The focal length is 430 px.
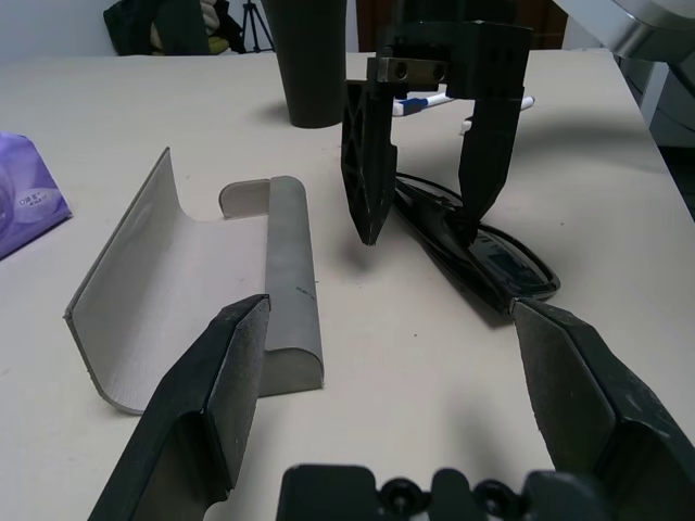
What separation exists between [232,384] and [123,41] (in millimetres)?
1852

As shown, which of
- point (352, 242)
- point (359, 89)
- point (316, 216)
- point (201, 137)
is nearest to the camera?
point (359, 89)

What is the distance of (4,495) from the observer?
144mm

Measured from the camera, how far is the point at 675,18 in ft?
0.891

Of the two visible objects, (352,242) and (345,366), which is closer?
(345,366)

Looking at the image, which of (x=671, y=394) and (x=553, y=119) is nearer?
(x=671, y=394)

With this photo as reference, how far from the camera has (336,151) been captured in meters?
0.369

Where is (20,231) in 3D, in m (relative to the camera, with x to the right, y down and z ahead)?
(-0.215, -0.022, 0.275)

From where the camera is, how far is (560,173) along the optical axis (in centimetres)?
30.1

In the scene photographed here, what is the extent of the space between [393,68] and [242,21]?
7.444 feet

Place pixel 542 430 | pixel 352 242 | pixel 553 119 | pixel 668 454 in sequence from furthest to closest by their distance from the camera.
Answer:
pixel 553 119 → pixel 352 242 → pixel 542 430 → pixel 668 454

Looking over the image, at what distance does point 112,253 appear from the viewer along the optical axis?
0.578 feet

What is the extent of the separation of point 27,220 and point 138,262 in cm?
14.0

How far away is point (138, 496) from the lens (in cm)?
6.1

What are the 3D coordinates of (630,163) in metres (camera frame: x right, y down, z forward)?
(0.202, -0.073, 0.302)

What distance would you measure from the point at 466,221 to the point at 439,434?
11.6cm

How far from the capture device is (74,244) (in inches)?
10.98

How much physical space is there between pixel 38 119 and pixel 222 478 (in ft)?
2.095

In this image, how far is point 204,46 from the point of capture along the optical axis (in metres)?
1.531

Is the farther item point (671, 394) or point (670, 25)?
point (670, 25)

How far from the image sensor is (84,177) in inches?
14.60

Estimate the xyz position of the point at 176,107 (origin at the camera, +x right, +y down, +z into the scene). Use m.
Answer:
(-0.217, -0.199, 0.533)

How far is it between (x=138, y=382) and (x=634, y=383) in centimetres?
17.2
